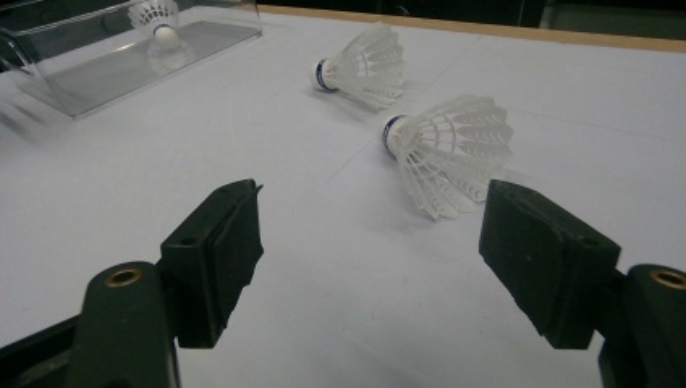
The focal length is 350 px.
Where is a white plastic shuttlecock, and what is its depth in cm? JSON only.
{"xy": [152, 18], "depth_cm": 33.2}
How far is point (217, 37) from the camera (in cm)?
41.5
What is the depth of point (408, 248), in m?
0.176
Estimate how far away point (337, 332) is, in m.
0.148
